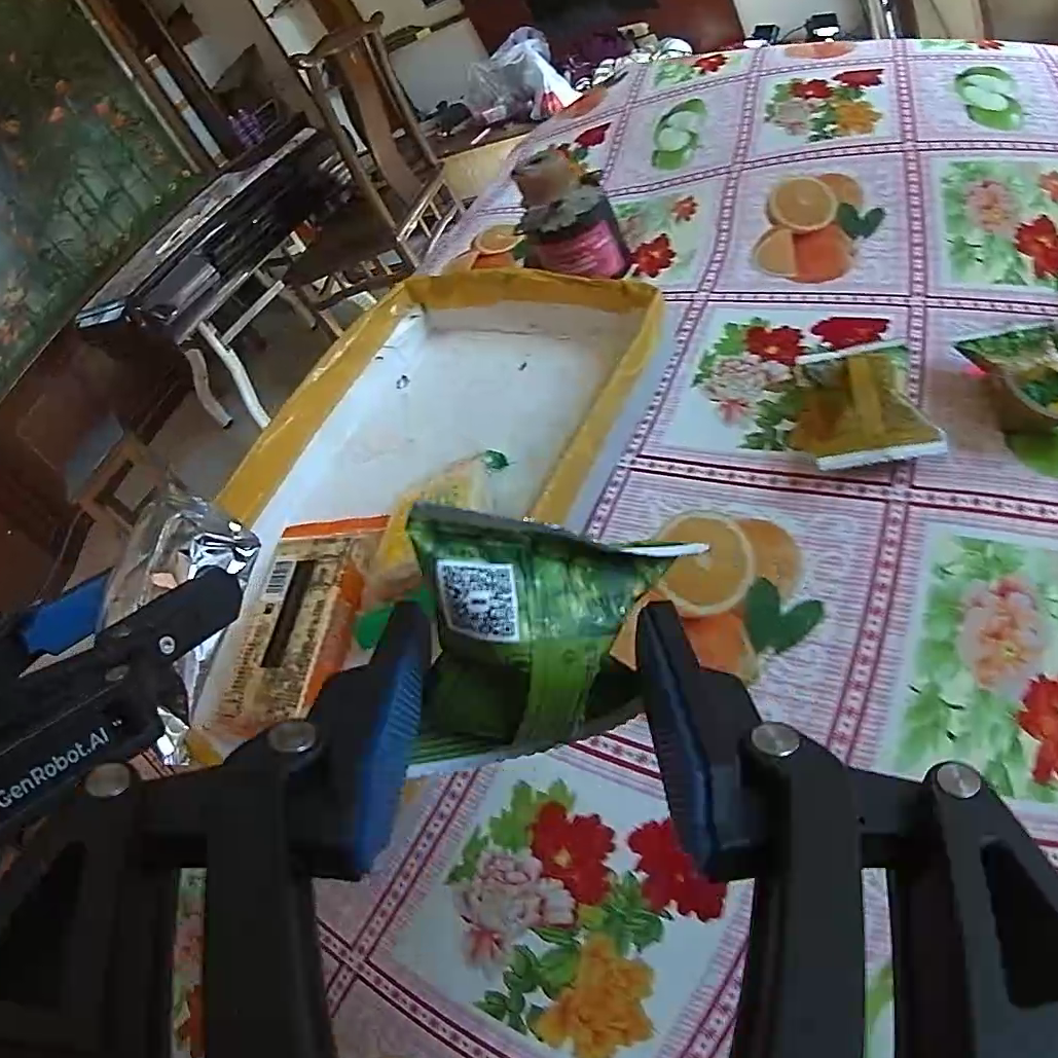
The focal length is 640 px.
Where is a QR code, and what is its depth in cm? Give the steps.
Location: (481, 593)
Edge pixels: (478, 560), (478, 639)
Apparent size = 639 - 560 = 79 px
Real size ~ 1.4 cm
Distance from the camera = focal length * real size / apparent size = 640 * 1.4 / 79 = 11.3 cm
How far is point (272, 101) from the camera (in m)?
2.84
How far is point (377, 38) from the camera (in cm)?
136.1
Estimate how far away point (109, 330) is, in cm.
154.2
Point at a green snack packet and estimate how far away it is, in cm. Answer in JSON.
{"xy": [533, 603], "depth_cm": 10.9}
